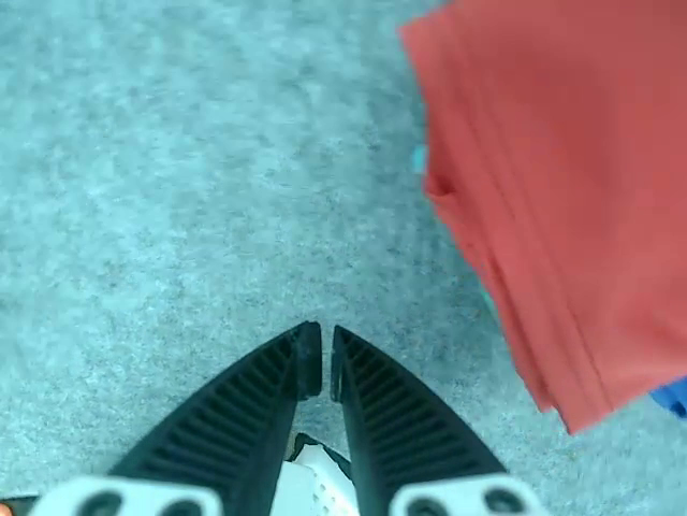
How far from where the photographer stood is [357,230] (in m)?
0.215

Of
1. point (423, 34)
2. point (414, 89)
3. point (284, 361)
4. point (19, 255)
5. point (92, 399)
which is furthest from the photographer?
point (92, 399)

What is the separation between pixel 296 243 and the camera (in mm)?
218

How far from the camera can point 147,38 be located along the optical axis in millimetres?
184

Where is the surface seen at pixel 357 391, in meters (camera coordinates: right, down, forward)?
(0.001, 0.029, 0.107)

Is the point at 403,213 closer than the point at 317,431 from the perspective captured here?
Yes

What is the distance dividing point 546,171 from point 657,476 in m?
0.230

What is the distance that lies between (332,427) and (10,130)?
7.98 inches

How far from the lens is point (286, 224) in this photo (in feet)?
0.702

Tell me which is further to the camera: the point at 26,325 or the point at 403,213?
the point at 26,325

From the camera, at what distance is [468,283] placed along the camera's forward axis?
225 mm

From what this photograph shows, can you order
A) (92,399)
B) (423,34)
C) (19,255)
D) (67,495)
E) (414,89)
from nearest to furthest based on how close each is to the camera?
(67,495), (423,34), (414,89), (19,255), (92,399)

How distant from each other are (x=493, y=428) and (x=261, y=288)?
5.67 inches

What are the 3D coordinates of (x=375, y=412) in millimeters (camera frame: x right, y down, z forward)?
(4, 32, 99)

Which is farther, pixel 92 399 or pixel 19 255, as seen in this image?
pixel 92 399

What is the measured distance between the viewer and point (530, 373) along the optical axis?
0.542ft

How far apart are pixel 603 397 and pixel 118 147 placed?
0.208m

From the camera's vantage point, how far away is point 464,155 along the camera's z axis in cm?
14.7

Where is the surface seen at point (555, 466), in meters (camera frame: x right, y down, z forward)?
(0.112, 0.115, 0.270)

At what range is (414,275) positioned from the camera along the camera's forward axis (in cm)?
22.4

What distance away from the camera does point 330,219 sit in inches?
8.38

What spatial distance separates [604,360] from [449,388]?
0.102 metres

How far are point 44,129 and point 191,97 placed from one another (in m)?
0.064
